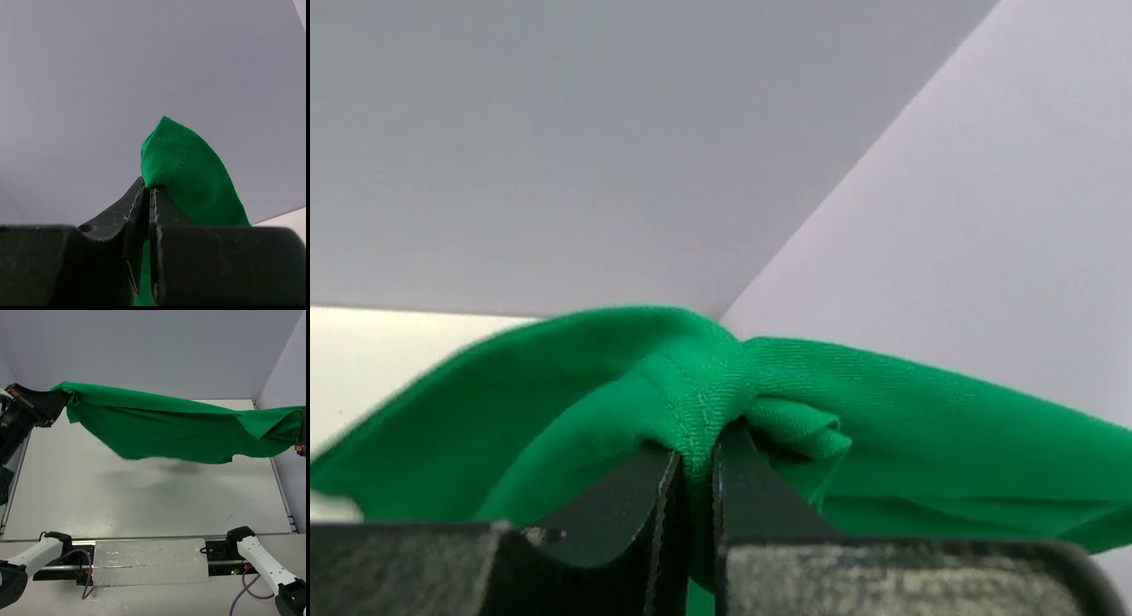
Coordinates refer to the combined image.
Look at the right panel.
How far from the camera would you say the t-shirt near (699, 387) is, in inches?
5.1 in
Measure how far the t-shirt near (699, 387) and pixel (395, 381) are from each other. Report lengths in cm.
72.2 cm
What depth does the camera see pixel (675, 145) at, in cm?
82.6 cm
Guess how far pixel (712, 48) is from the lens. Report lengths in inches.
28.9 in
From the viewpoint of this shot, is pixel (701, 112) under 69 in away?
yes
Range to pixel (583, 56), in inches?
26.4 in
